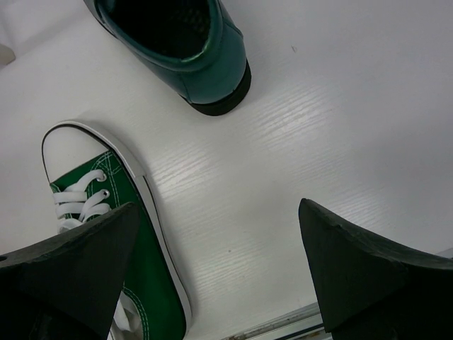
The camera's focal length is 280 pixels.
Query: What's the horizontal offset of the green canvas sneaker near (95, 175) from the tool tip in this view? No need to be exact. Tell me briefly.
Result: My estimate is 5 inches left.
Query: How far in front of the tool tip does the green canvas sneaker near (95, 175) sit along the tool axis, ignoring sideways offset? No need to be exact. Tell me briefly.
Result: 3 inches in the pointing direction.
